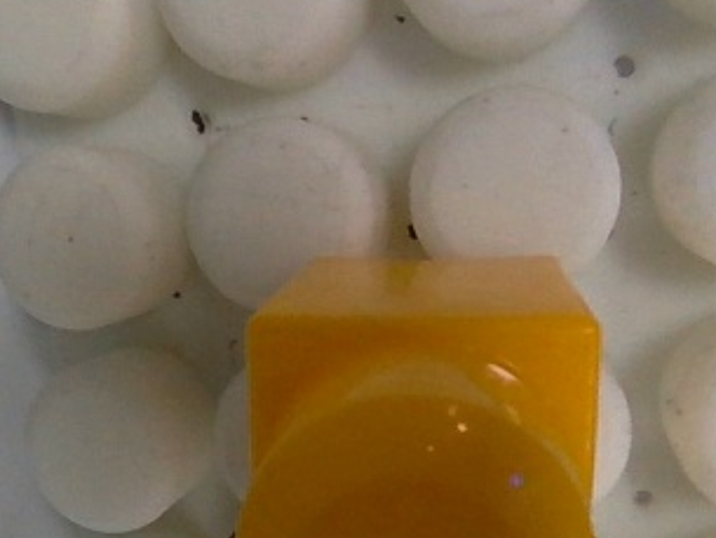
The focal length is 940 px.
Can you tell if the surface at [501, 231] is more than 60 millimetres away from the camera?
yes
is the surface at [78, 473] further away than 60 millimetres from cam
yes
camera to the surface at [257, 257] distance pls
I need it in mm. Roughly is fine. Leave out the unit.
130
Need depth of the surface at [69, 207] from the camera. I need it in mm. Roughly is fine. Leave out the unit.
133
